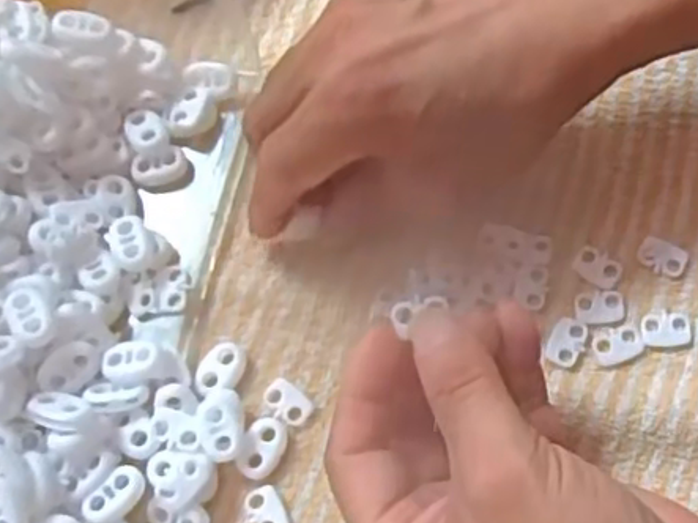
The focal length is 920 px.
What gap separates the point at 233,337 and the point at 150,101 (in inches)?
3.94

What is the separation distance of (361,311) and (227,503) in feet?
0.280

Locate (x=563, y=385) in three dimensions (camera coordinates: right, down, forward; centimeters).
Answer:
(7.8, 4.5, 32.9)

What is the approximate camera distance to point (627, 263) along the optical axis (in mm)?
344

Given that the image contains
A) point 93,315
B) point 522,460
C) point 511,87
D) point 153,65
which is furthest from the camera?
point 153,65

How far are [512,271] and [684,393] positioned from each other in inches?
3.07

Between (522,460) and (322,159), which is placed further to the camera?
(322,159)

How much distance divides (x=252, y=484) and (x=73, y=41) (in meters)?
0.178

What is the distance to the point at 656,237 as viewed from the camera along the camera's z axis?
0.347 meters

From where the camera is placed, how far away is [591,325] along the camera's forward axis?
0.336m

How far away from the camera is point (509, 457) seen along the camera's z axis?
0.781ft

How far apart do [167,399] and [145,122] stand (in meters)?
0.111

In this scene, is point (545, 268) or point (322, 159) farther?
point (545, 268)

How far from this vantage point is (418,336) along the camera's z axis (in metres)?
0.280

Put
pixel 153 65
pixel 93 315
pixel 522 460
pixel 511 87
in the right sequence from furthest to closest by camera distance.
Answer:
1. pixel 153 65
2. pixel 93 315
3. pixel 511 87
4. pixel 522 460

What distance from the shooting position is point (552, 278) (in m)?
0.346

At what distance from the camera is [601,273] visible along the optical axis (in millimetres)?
344

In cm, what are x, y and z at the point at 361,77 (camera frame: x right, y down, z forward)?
(0.4, -5.6, 28.8)

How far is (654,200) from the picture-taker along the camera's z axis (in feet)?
1.172

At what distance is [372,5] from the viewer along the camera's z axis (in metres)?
0.308

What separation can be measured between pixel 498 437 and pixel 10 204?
20.4cm

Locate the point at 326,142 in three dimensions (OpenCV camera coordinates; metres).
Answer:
(-0.006, -0.038, 0.300)
